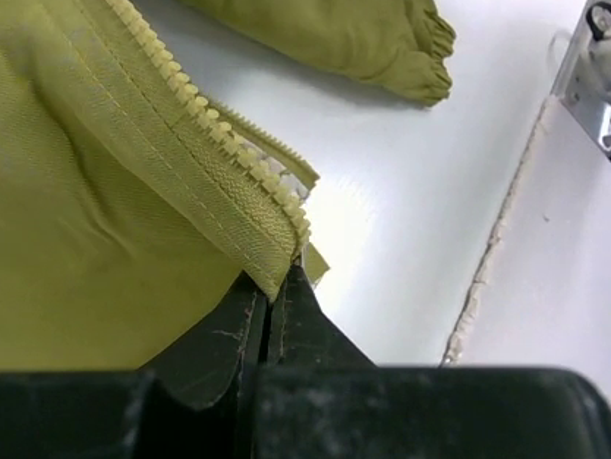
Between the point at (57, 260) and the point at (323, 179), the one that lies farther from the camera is the point at (323, 179).
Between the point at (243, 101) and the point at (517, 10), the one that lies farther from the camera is the point at (517, 10).
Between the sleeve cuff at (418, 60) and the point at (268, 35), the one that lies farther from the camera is the sleeve cuff at (418, 60).
